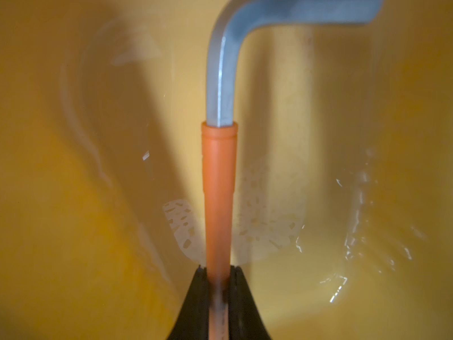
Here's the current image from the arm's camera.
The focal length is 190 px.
wrist cam: the orange-sleeved hex key near 218,176 above or below the jaws' center line, how far
I need it in cm. Round it. Just the number. Positive means down. -6
I'd like the distance from the camera to the orange-sleeved hex key near 218,176. I need it in cm. Round it. Just the number. 6
